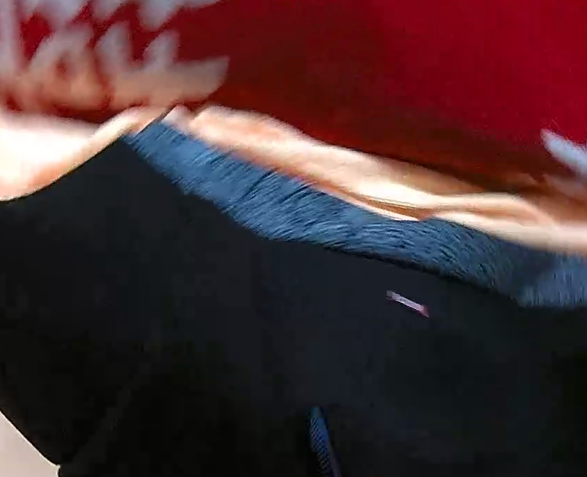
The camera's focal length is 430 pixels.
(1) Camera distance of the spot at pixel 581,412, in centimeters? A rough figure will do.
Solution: 18
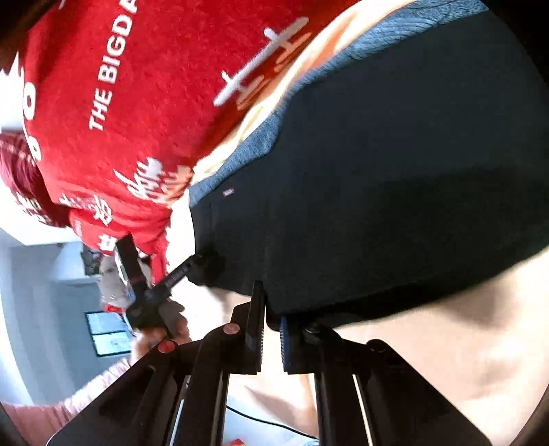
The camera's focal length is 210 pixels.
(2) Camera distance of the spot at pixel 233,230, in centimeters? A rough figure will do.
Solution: 27
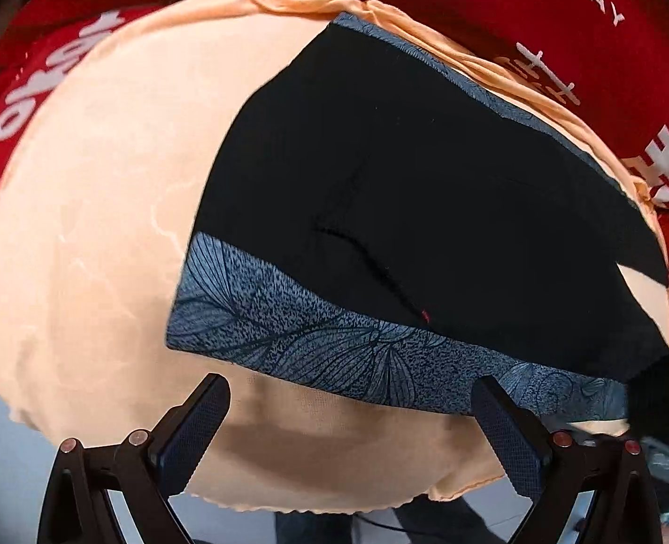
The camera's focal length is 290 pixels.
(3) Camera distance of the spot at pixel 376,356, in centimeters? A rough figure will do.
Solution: 15
